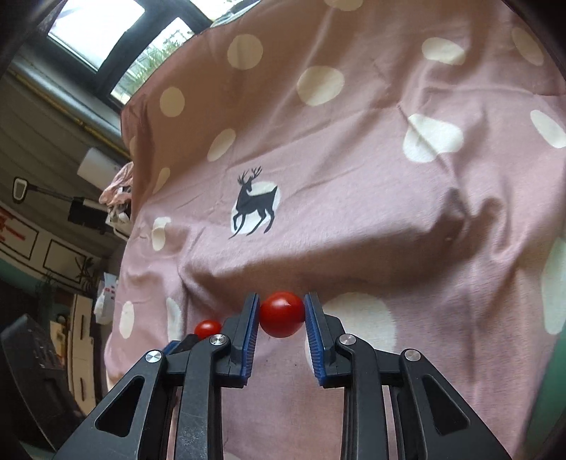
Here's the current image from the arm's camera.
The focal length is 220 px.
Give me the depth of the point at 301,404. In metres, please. 0.132
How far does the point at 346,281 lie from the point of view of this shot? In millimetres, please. 147
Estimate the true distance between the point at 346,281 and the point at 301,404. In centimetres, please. 10.1
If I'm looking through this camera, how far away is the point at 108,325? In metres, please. 0.722
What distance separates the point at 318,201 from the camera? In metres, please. 0.189
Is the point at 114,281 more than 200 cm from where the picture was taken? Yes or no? No.
